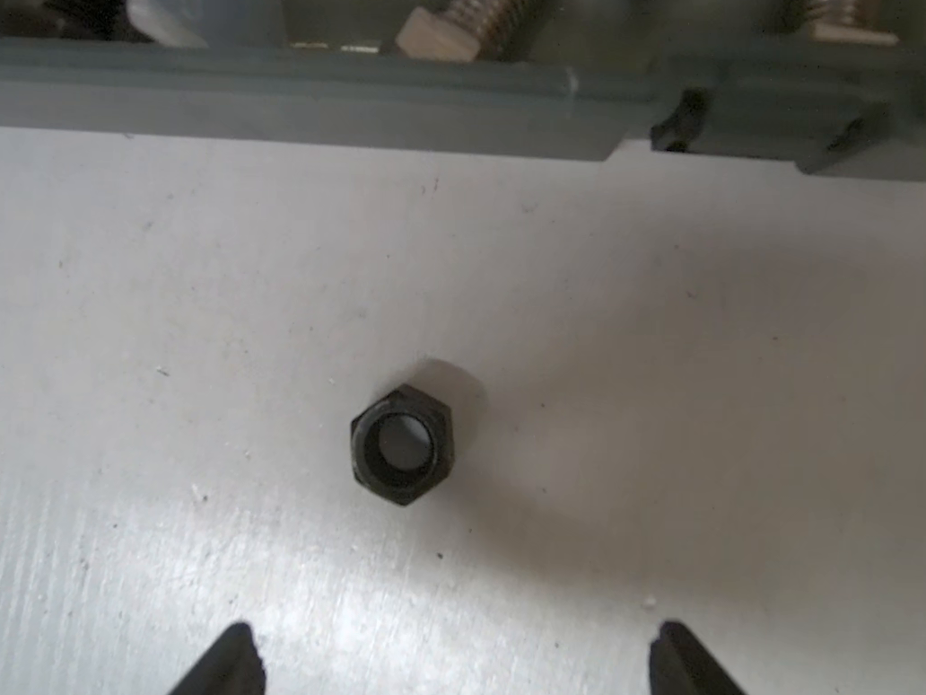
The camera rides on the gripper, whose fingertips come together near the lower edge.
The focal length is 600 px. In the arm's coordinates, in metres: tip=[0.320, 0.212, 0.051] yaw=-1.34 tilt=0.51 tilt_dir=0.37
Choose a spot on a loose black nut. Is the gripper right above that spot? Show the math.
Loose black nut: pixel (401, 451)
Going straight down, the gripper lands at: (462, 573)
Offset right in the image ≈ -0.013 m
Offset up in the image ≈ 0.026 m
Image right, in the arm's axes = (cos(yaw), sin(yaw)) = (cos(-1.34), sin(-1.34)) = (0.229, -0.973)
Image up, in the arm's axes = (-sin(yaw), cos(yaw)) = (0.973, 0.229)
Move = offset right × image right + offset up × image up = -0.013 × (0.229, -0.973) + 0.026 × (0.973, 0.229) = (0.022, 0.019) m
Goal = tip + move = (0.320, 0.212) + (0.022, 0.019) = (0.342, 0.231) m
Length of the move = √(0.022² + 0.019²) = 0.029 m
Lined up (within 0.02 m)? 0.029 ≥ 0.02, so no
